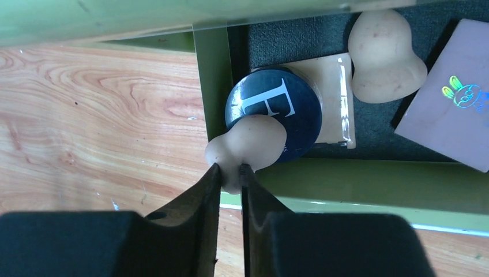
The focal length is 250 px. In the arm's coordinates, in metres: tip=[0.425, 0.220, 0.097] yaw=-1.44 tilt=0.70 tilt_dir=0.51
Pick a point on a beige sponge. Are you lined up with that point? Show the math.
Beige sponge: pixel (254, 144)
Going straight down, the gripper lands at: (232, 169)
Error right in the picture ≈ 0.012 m
Error up in the picture ≈ 0.017 m
Picture right, in the arm's axes = (cos(yaw), sin(yaw)) = (cos(-1.44), sin(-1.44)) = (0.130, -0.991)
Picture up, in the arm's axes = (-sin(yaw), cos(yaw)) = (0.991, 0.130)
Move = error right · picture right + error up · picture up = 0.012 · (0.130, -0.991) + 0.017 · (0.991, 0.130) = (0.018, -0.010) m
New position = tip + move = (0.425, 0.220) + (0.018, -0.010) = (0.443, 0.210) m
Distance to move = √(0.018² + (-0.010)²) = 0.021 m
Lined up (within 0.02 m)? 0.021 ≥ 0.02, so no
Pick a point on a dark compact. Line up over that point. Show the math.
Dark compact: pixel (277, 109)
Going straight down, the gripper lands at: (232, 169)
Error right in the picture ≈ 0.022 m
Error up in the picture ≈ 0.033 m
Picture right, in the arm's axes = (cos(yaw), sin(yaw)) = (cos(-1.44), sin(-1.44)) = (0.130, -0.991)
Picture up, in the arm's axes = (-sin(yaw), cos(yaw)) = (0.991, 0.130)
Move = error right · picture right + error up · picture up = 0.022 · (0.130, -0.991) + 0.033 · (0.991, 0.130) = (0.036, -0.018) m
New position = tip + move = (0.425, 0.220) + (0.036, -0.018) = (0.461, 0.202) m
Distance to move = √(0.036² + (-0.018)²) = 0.040 m
Lined up to begin with (within 0.02 m)? 0.040 ≥ 0.02, so no
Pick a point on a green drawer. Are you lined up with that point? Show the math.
Green drawer: pixel (346, 179)
Going straight down, the gripper lands at: (232, 169)
Error right in the picture ≈ 0.068 m
Error up in the picture ≈ -0.013 m
Picture right, in the arm's axes = (cos(yaw), sin(yaw)) = (cos(-1.44), sin(-1.44)) = (0.130, -0.991)
Picture up, in the arm's axes = (-sin(yaw), cos(yaw)) = (0.991, 0.130)
Move = error right · picture right + error up · picture up = 0.068 · (0.130, -0.991) + (-0.013) · (0.991, 0.130) = (-0.004, -0.069) m
New position = tip + move = (0.425, 0.220) + (-0.004, -0.069) = (0.421, 0.151) m
Distance to move = √((-0.004)² + (-0.069)²) = 0.069 m
Lined up (within 0.02 m)? 0.069 ≥ 0.02, so no
